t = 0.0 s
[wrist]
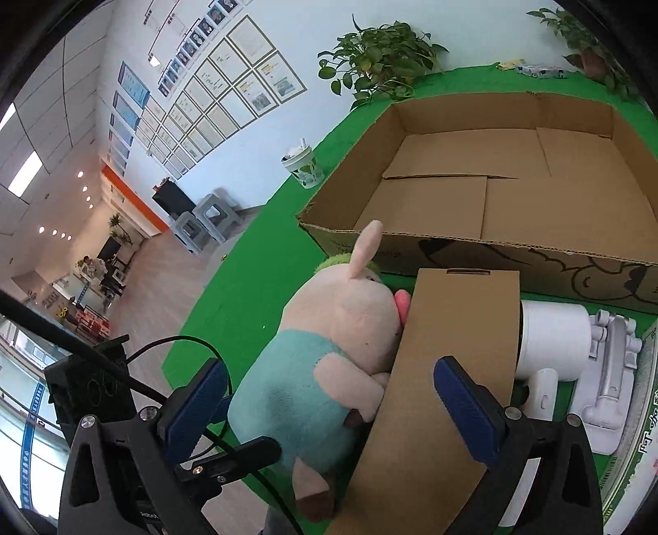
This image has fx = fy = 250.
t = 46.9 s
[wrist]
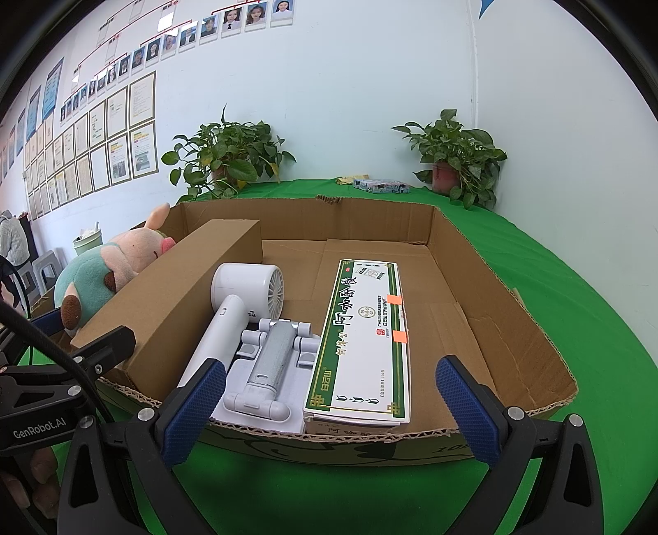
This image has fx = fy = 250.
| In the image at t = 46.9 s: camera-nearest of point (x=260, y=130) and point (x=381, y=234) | point (x=381, y=234) |
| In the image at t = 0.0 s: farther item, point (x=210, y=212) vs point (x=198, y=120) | point (x=210, y=212) |
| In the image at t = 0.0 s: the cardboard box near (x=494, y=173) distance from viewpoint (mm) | 261 |
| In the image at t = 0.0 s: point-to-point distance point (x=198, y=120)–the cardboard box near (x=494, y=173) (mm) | 2476 |
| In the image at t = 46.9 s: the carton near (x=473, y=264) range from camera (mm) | 239 |
